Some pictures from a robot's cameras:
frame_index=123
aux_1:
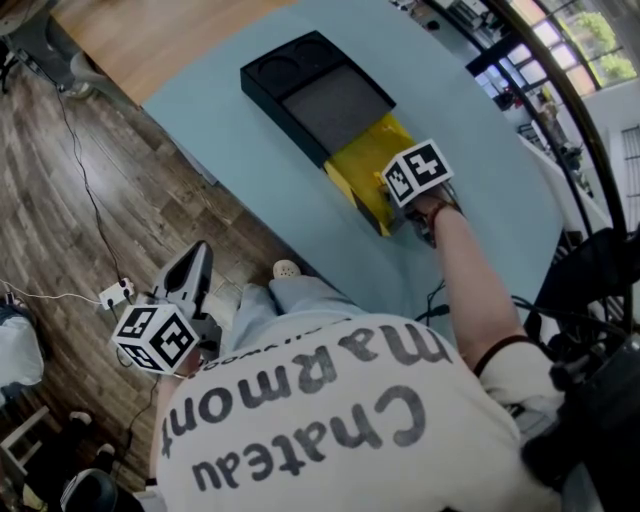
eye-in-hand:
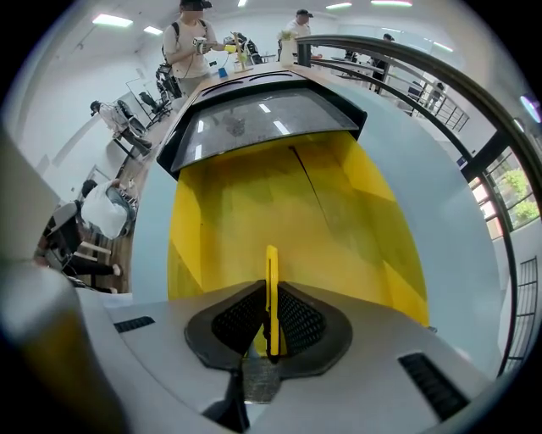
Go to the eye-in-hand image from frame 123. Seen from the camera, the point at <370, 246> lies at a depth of 11 cm.
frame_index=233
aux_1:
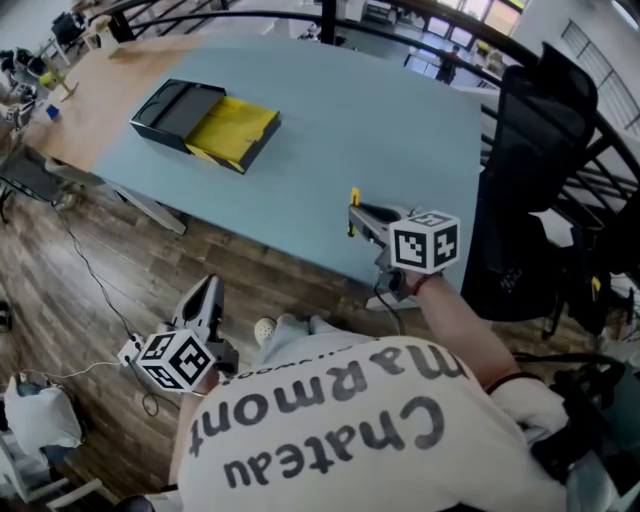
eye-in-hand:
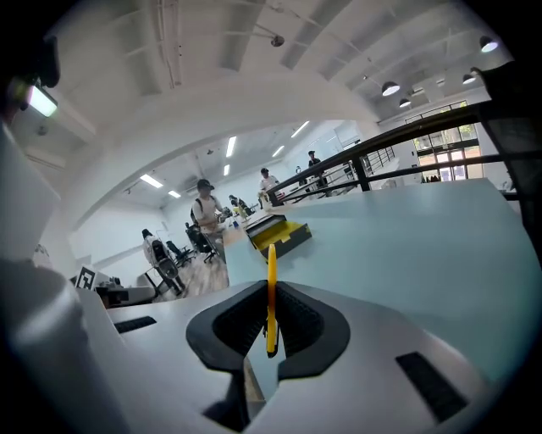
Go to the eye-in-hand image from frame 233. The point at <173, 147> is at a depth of 140 cm.
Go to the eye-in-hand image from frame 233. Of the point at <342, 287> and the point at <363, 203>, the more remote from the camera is the point at <363, 203>.
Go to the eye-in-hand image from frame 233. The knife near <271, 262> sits 11 cm from the camera.
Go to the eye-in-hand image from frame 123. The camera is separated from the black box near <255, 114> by 12 cm.
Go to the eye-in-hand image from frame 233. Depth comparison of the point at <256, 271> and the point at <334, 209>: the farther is the point at <334, 209>.
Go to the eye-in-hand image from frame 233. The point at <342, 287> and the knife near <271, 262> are 18 cm apart.
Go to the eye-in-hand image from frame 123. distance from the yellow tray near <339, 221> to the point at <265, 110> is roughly 15 cm
